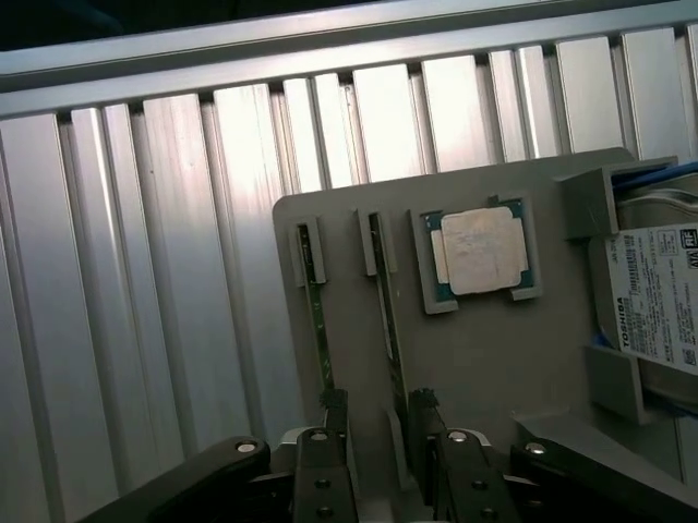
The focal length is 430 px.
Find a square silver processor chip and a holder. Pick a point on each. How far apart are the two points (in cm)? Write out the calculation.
Square silver processor chip: at (478, 250), depth ~ 22.5 cm
Holder: at (491, 360), depth ~ 23.9 cm
Difference in the image plane ~ 6.2 cm
Depth difference = 23.9 - 22.5 = 1.4 cm
Straight-line distance = sqrt(difference in the image plane**2 + depth difference**2) = sqrt(6.2**2 + 1.4**2) = 6.4 cm
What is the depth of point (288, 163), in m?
0.245
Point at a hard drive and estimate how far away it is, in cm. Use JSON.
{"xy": [654, 294], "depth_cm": 18.8}
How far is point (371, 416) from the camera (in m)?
0.236
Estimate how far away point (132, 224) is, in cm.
24.1
